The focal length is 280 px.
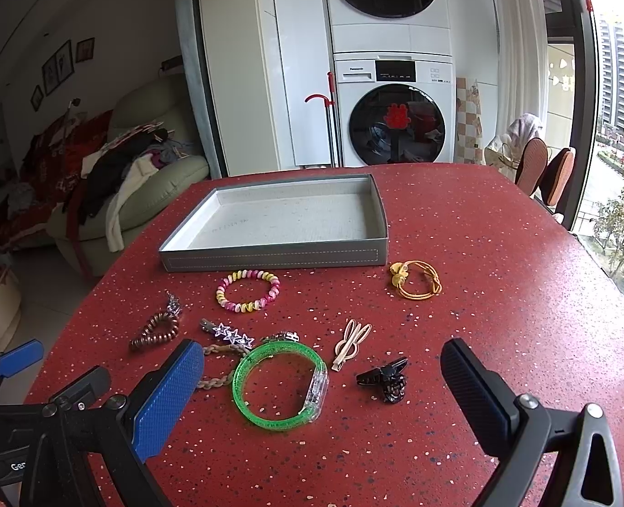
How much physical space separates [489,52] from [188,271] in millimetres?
1769

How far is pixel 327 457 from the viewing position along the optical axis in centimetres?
15.2

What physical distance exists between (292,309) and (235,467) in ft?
0.53

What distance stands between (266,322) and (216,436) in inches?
4.79

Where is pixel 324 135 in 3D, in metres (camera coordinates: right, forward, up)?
(0.061, 1.403, 0.625)

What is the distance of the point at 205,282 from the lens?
0.33m

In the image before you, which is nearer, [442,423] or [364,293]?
[442,423]

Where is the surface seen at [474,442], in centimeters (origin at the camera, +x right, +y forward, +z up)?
(11.3, 13.9, -13.2)

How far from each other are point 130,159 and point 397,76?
1330 millimetres

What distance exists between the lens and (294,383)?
0.21 metres

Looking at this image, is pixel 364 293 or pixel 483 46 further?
pixel 483 46

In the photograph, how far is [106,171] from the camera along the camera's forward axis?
0.98 m

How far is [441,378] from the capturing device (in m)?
0.19

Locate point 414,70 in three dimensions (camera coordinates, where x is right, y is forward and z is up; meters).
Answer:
(0.481, 1.080, 0.886)

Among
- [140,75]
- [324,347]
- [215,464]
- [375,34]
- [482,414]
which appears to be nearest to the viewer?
[482,414]

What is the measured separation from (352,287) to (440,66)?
1.34 meters

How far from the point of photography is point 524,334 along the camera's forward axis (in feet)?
0.66

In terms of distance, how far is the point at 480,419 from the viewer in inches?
2.60

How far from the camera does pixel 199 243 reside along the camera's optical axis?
403 millimetres

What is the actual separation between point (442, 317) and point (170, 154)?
1.34 metres

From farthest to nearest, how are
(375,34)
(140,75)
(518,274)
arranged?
1. (140,75)
2. (375,34)
3. (518,274)

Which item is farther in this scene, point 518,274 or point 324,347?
point 518,274

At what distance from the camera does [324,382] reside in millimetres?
189
